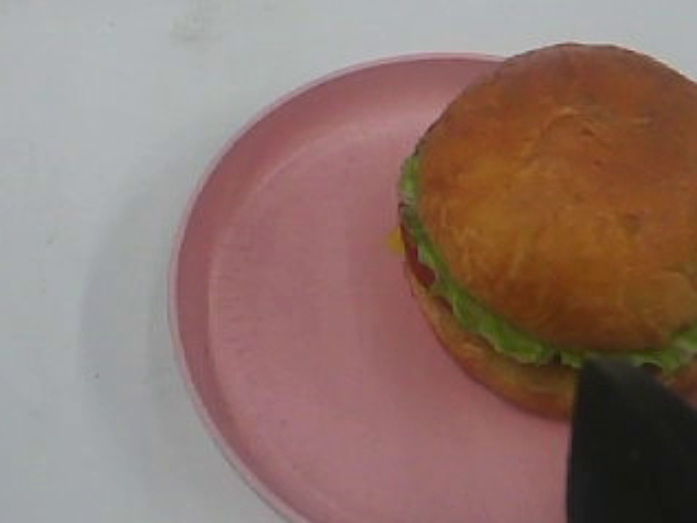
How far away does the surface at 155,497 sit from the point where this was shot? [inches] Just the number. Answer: 14.7
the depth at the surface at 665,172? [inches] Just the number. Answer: 12.8
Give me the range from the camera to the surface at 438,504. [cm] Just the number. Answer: 37.0
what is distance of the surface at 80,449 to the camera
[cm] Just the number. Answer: 38.2
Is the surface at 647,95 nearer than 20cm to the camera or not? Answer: no
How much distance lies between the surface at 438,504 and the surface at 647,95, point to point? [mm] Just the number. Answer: 145
